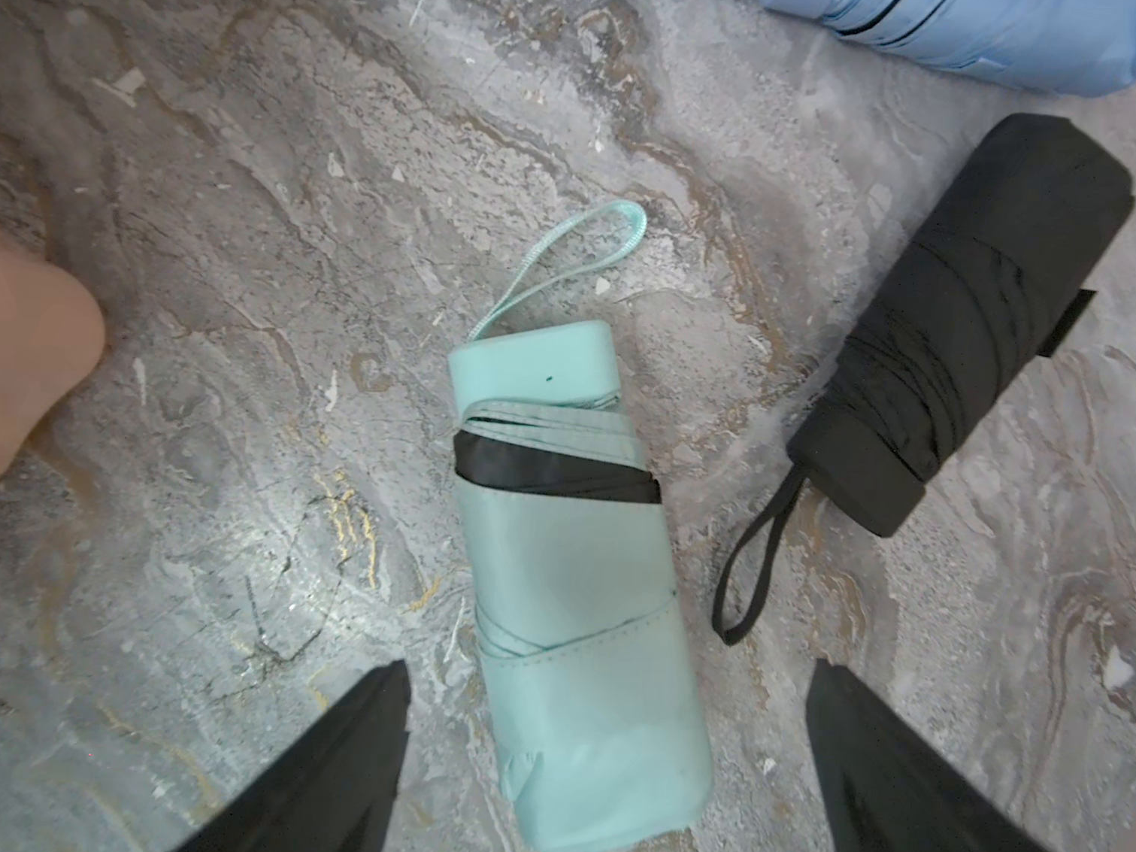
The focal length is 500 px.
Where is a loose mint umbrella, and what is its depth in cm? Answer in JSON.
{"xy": [583, 623], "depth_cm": 15.7}
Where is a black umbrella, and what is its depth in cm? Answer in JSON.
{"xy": [966, 336], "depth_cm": 18.5}
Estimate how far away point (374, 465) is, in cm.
17.5
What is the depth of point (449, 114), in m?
0.174
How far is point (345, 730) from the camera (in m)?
0.075
